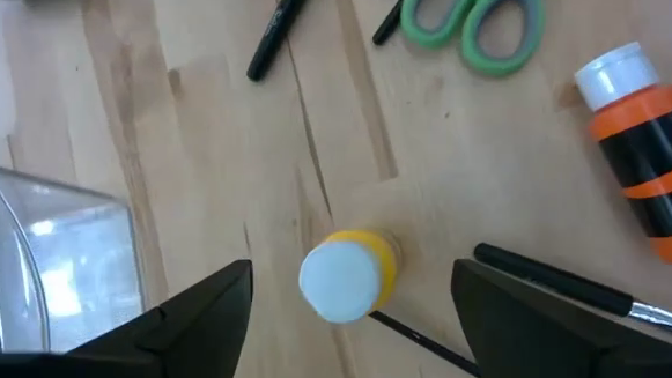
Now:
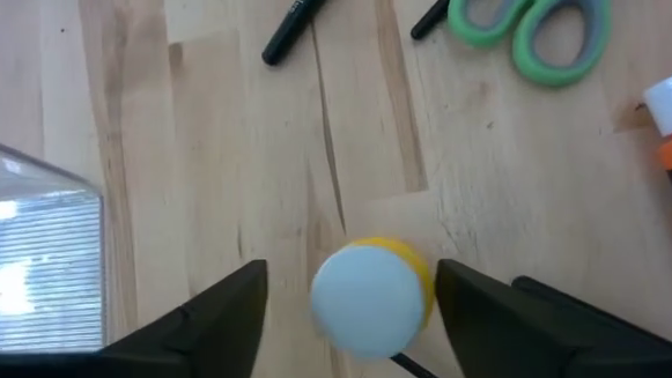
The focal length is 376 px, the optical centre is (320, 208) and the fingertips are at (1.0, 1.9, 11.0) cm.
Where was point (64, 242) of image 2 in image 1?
[101, 249]
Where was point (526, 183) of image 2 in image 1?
[481, 162]
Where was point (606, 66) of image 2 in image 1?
[545, 53]
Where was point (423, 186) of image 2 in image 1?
[394, 173]
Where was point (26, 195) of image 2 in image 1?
[66, 213]
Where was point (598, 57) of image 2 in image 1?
[536, 46]
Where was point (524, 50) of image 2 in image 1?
[470, 46]
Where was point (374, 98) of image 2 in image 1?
[346, 100]
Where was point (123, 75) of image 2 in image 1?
[132, 103]
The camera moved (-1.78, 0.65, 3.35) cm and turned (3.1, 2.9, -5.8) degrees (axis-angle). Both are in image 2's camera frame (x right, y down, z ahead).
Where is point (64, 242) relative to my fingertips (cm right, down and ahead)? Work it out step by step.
In image 1: (101, 249)
Lens distortion: small
Corrected for the turn = (101, 249) rotated by (-3.1, -2.9, 5.8) degrees = (69, 247)
Shift in x = 69 - 64 = 5 px, too small to triangulate
Depth: about 21.4 cm
Right of the camera: about -14.8 cm
Down from the camera: about 2.0 cm
Offset = (right, down, depth) - fingertips = (-14.8, 2.0, 21.4) - (1.0, 1.9, 11.0) = (-15.8, 0.1, 10.4) cm
Between the fingers? no
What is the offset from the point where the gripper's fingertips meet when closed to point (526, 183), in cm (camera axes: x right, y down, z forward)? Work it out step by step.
In image 1: (481, 162)
Lens distortion: small
Corrected for the turn = (481, 162) rotated by (-3.1, -2.9, 5.8) degrees = (461, 198)
Shift in x = 461 - 526 = -65 px
Pixels from centre = 461 - 320 = 141 px
Depth = (focal length * move right - pixels from centre * move ahead) / shift = (376 * (-1.78) - 141 * 3.35) / (-65) = (-669.28 - 472.35) / (-65) = -1141.63 / (-65) = 17.6 cm
Right of the camera = (x - centre x) * depth / focal length = (526 - 320) * 17.6 / 376 = 9.6 cm
Down from the camera = (y - centre y) * depth / focal length = (183 - 208) * 17.6 / 376 = -1.2 cm
Offset = (right, down, depth) - fingertips = (9.6, -1.2, 17.6) - (1.0, 1.9, 11.0) = (8.6, -3.1, 6.6) cm
Between the fingers? no
